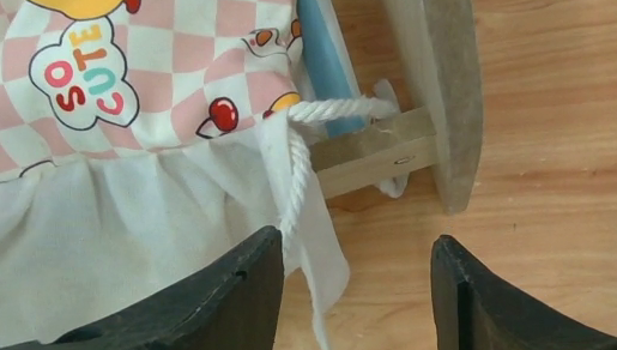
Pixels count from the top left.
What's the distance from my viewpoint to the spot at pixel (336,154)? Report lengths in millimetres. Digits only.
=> 207
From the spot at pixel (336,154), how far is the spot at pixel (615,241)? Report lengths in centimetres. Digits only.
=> 19.0
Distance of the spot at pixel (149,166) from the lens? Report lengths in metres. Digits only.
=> 0.204
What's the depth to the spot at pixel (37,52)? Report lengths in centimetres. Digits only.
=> 20.5
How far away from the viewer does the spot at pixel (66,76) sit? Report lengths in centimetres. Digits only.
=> 20.3
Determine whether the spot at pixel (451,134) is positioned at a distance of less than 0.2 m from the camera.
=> Yes
